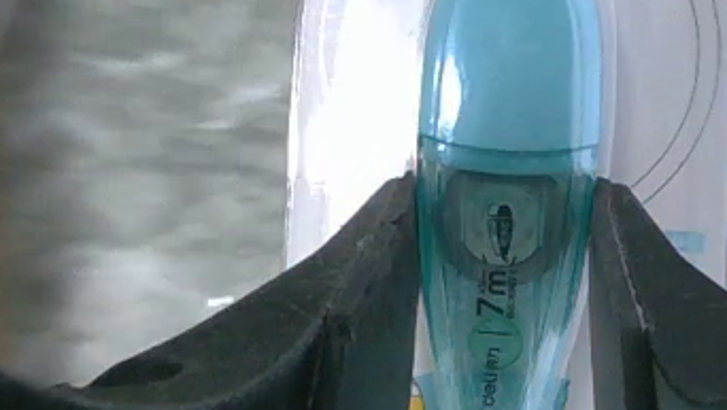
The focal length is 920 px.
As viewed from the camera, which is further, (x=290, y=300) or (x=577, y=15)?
(x=577, y=15)

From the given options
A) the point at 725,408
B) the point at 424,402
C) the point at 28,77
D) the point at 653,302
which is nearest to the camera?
the point at 725,408

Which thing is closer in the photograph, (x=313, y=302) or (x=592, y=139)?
(x=313, y=302)

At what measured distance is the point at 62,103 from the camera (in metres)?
0.24

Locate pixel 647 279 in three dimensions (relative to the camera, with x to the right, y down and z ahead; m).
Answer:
(0.030, 0.008, 0.097)

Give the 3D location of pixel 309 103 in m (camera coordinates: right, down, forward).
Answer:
(-0.008, -0.017, 0.152)

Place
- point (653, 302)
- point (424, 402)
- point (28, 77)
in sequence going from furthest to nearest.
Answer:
point (28, 77) > point (424, 402) > point (653, 302)

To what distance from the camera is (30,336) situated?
0.26 meters

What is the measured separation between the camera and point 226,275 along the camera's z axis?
25.1cm

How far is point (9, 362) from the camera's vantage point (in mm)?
257

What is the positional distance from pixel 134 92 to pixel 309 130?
0.10 m

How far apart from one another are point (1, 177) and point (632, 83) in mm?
168

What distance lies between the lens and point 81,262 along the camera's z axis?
0.25 m

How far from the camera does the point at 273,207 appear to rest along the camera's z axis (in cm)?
24.7

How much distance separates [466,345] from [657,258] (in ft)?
0.16

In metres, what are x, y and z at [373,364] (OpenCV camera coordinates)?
(0.001, 0.016, 0.096)

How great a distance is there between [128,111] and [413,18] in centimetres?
11.7

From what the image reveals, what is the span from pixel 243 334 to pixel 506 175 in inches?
2.30

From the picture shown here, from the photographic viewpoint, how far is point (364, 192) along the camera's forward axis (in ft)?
0.51

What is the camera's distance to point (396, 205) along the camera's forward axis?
133 mm

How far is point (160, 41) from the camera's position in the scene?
9.48 inches

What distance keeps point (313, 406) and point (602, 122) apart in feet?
0.28
